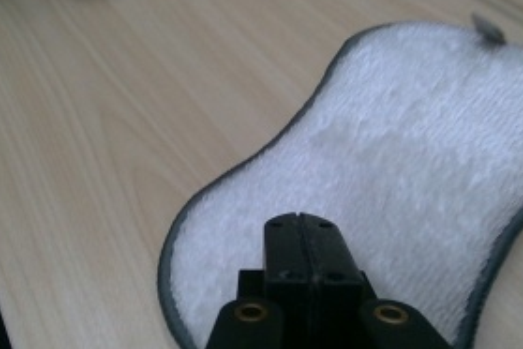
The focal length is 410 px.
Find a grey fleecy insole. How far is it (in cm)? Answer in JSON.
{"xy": [437, 139], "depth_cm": 15.1}
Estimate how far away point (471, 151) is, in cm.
14.8
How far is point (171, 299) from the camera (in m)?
0.141
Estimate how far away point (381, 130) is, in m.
0.157
